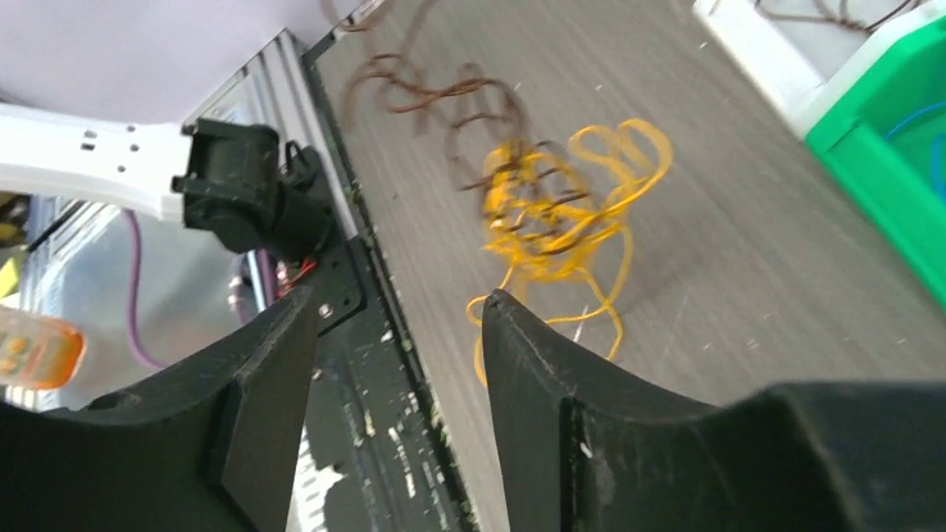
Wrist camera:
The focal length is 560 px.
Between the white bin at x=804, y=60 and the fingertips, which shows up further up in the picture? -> The white bin at x=804, y=60.
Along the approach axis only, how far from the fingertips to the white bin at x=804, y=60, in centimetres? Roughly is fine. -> 18 centimetres.
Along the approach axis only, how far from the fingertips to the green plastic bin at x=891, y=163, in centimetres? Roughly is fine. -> 11 centimetres.
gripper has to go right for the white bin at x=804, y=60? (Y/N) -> Y.
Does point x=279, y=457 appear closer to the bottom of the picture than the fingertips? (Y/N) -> Y.
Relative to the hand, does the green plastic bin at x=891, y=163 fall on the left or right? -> Right.
